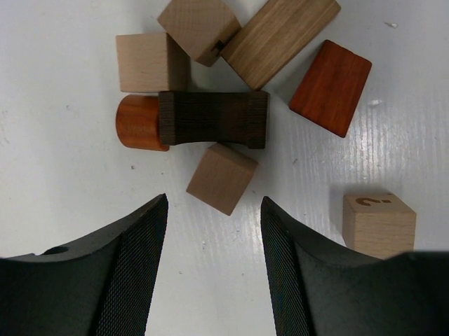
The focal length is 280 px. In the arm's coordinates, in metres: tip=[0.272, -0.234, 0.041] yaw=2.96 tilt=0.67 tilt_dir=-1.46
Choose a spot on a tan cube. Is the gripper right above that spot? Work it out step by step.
Tan cube: at (222, 178)
Where the gripper would land: (216, 196)
Offset right in the image ~ 0.003 m
Offset up in the image ~ 0.012 m
Image right, in the arm's axes = (cos(yaw), sin(yaw)) = (cos(2.96), sin(2.96)) = (-0.984, 0.181)
Image up, in the arm's axes = (-sin(yaw), cos(yaw)) = (-0.181, -0.984)
Move = offset right * image right + offset up * image up = 0.003 * (-0.984, 0.181) + 0.012 * (-0.181, -0.984) = (-0.005, -0.011) m
Goal = tip + move = (0.272, -0.234) + (-0.005, -0.011) = (0.267, -0.245) m
Distance to move = sqrt((-0.005)**2 + (-0.011)**2) = 0.012 m
Lined up (within 0.02 m)? 0.012 < 0.02, so yes
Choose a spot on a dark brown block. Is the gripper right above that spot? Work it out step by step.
Dark brown block: at (212, 119)
Where the gripper would land: (216, 196)
Offset right in the image ~ -0.007 m
Offset up in the image ~ 0.042 m
Image right, in the arm's axes = (cos(yaw), sin(yaw)) = (cos(2.96), sin(2.96)) = (-0.984, 0.181)
Image up, in the arm's axes = (-sin(yaw), cos(yaw)) = (-0.181, -0.984)
Move = offset right * image right + offset up * image up = -0.007 * (-0.984, 0.181) + 0.042 * (-0.181, -0.984) = (-0.001, -0.043) m
Goal = tip + move = (0.272, -0.234) + (-0.001, -0.043) = (0.271, -0.277) m
Distance to move = sqrt((-0.001)**2 + (-0.043)**2) = 0.043 m
Lined up (within 0.02 m)? 0.043 >= 0.02, so no
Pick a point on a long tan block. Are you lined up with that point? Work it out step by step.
Long tan block: at (280, 38)
Where the gripper would land: (216, 196)
Offset right in the image ~ 0.031 m
Offset up in the image ~ 0.086 m
Image right, in the arm's axes = (cos(yaw), sin(yaw)) = (cos(2.96), sin(2.96)) = (-0.984, 0.181)
Image up, in the arm's axes = (-sin(yaw), cos(yaw)) = (-0.181, -0.984)
Move = offset right * image right + offset up * image up = 0.031 * (-0.984, 0.181) + 0.086 * (-0.181, -0.984) = (-0.046, -0.079) m
Goal = tip + move = (0.272, -0.234) + (-0.046, -0.079) = (0.226, -0.313) m
Distance to move = sqrt((-0.046)**2 + (-0.079)**2) = 0.091 m
Lined up (within 0.02 m)? 0.091 >= 0.02, so no
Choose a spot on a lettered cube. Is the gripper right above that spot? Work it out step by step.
Lettered cube: at (377, 222)
Where the gripper would land: (216, 196)
Offset right in the image ~ 0.087 m
Offset up in the image ~ -0.007 m
Image right, in the arm's axes = (cos(yaw), sin(yaw)) = (cos(2.96), sin(2.96)) = (-0.984, 0.181)
Image up, in the arm's axes = (-sin(yaw), cos(yaw)) = (-0.181, -0.984)
Move = offset right * image right + offset up * image up = 0.087 * (-0.984, 0.181) + (-0.007) * (-0.181, -0.984) = (-0.084, 0.023) m
Goal = tip + move = (0.272, -0.234) + (-0.084, 0.023) = (0.188, -0.211) m
Distance to move = sqrt((-0.084)**2 + 0.023**2) = 0.087 m
Lined up (within 0.02 m)? 0.087 >= 0.02, so no
